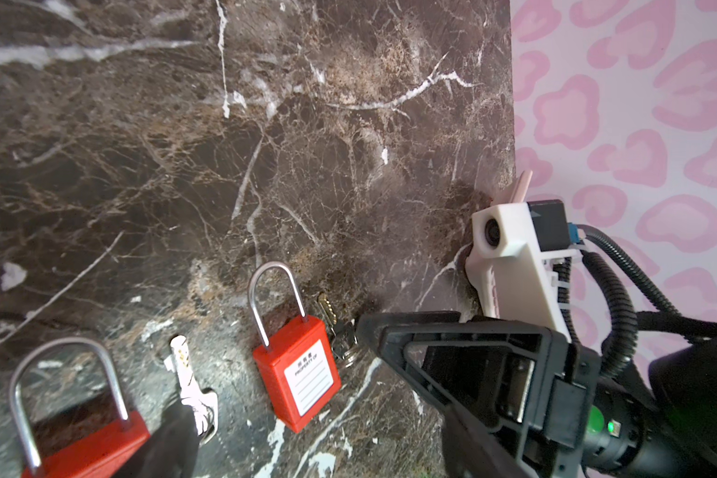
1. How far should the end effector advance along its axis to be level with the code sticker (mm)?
65 millimetres
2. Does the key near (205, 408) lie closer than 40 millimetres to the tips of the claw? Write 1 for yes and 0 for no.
0
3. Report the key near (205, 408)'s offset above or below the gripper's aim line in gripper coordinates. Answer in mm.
51 millimetres down
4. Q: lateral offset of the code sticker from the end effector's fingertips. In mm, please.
3 millimetres left
